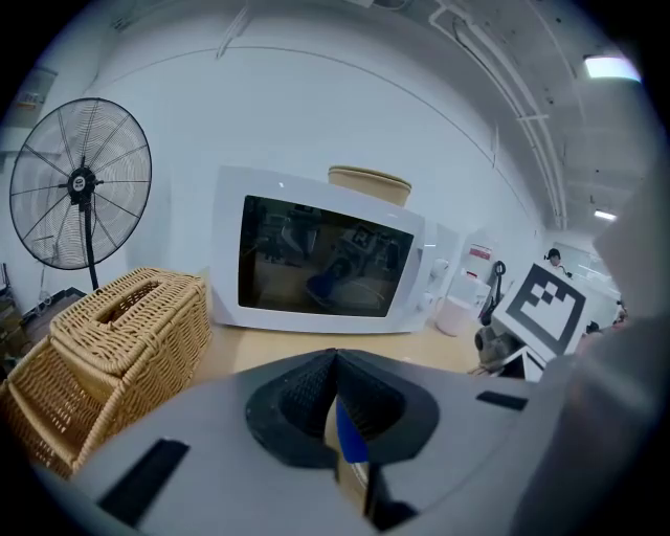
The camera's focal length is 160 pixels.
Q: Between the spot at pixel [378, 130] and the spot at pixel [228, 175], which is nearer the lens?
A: The spot at pixel [228, 175].
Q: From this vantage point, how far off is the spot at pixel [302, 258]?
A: 23.1 cm.
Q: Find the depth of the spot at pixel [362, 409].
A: 7.2 cm.
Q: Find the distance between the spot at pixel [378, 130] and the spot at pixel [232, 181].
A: 110.8 cm.
